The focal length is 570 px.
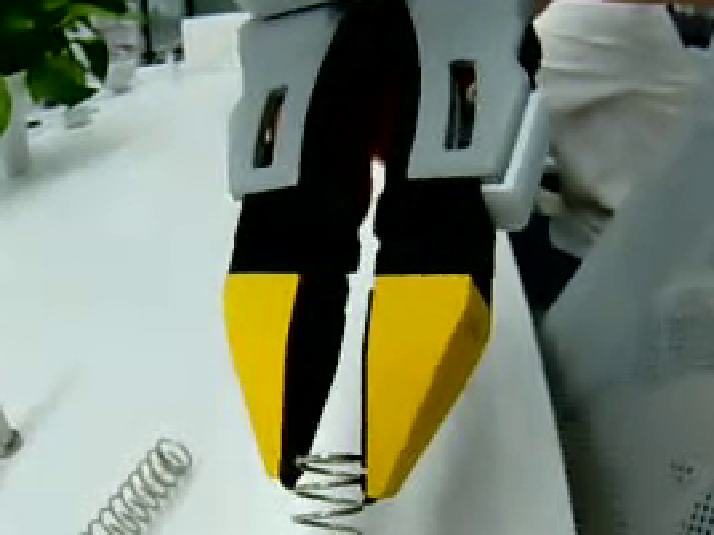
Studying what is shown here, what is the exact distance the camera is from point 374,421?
112 mm

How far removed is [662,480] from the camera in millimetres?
187

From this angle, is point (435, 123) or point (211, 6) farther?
point (211, 6)

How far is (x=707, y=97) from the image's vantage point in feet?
0.771

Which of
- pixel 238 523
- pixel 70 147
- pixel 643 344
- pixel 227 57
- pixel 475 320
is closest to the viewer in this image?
pixel 475 320

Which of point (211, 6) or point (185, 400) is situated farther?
point (211, 6)

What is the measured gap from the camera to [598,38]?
681 millimetres

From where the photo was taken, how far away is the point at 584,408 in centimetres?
23.9

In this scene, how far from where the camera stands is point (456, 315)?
0.111 metres

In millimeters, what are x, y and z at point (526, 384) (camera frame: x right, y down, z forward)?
(79, 52, 252)

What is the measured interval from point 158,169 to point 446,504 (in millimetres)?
489

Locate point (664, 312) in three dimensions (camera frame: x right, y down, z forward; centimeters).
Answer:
(13.5, 1.4, 22.2)

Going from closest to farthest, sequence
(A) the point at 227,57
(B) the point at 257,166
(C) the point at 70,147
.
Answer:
(B) the point at 257,166 → (C) the point at 70,147 → (A) the point at 227,57

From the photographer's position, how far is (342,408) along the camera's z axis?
9.26 inches

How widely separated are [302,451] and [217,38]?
142.4 cm

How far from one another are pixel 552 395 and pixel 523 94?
18.3cm

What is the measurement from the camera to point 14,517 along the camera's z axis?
17.1 cm

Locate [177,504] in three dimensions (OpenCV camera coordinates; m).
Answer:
(-0.065, 0.084, 0.184)

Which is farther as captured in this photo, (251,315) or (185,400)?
(185,400)

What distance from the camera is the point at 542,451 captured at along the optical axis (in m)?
0.213

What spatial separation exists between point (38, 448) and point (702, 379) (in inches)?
10.90

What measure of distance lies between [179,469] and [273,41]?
0.152 meters

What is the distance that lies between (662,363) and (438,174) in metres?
0.154
